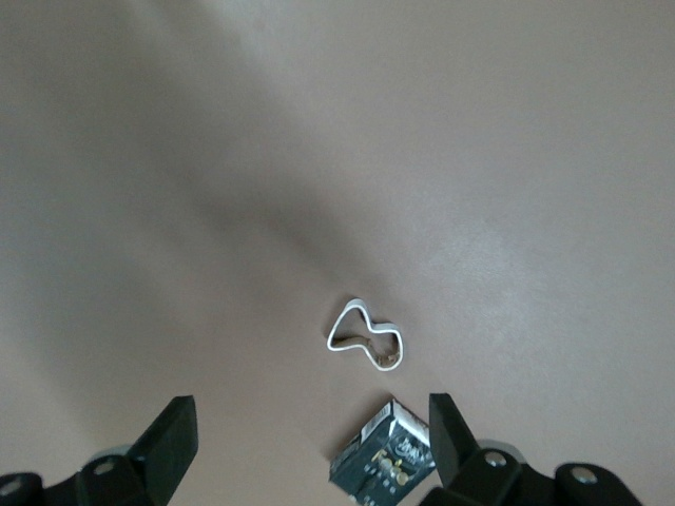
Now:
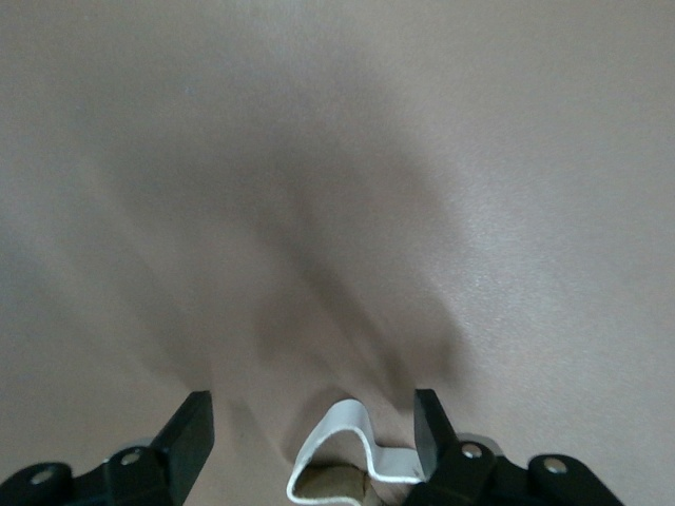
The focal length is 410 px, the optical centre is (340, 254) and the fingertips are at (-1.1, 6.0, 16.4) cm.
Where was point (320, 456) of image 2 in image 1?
[342, 332]
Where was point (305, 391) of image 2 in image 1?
[331, 297]
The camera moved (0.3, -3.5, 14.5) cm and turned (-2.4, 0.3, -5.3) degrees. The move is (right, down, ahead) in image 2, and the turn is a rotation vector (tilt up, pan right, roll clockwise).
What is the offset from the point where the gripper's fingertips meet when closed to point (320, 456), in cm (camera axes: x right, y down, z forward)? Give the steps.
Same point in image 1: (342, 332)
Lens distortion: small
With the camera's turn undone = (342, 332) rotated by (2.4, -0.3, 5.3) degrees = (333, 314)
Shift in y = 314 − 456 = -142 px
Pixels from centre = 314 − 254 = 60 px
Depth = (focal length × move down − pixels from centre × move ahead) / shift = (410 × (-3.5) − 60 × 14.5) / (-142) = (-1435 − 870) / (-142) = -2305 / (-142) = 16.2 cm
Right of the camera = (x − centre x) × depth / focal length = (320 − 340) × 16.2 / 410 = -0.8 cm
Down from the camera = (y − centre y) × depth / focal length = (456 − 254) × 16.2 / 410 = 8.0 cm
Offset = (right, down, depth) − fingertips = (-0.8, 8.0, 16.2) − (-1.1, 6.0, 16.4) = (0.3, 2.0, -0.2) cm
Between the fingers? no
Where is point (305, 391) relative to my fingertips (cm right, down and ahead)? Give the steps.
Same point in image 1: (331, 297)
Lens distortion: small
With the camera's turn undone = (331, 297) rotated by (2.4, -0.3, 5.3) degrees = (326, 279)
Shift in y = 279 − 391 = -112 px
Pixels from centre = 279 − 254 = 25 px
Depth = (focal length × move down − pixels from centre × move ahead) / shift = (410 × (-3.5) − 25 × 14.5) / (-112) = (-1435 − 362.5) / (-112) = -1797.5 / (-112) = 16.0 cm
Right of the camera = (x − centre x) × depth / focal length = (305 − 340) × 16.0 / 410 = -1.4 cm
Down from the camera = (y − centre y) × depth / focal length = (391 − 254) × 16.0 / 410 = 5.3 cm
Offset = (right, down, depth) − fingertips = (-1.4, 5.3, 16.0) − (-1.1, 6.0, 16.4) = (-0.3, -0.7, -0.4) cm
Between the fingers? yes
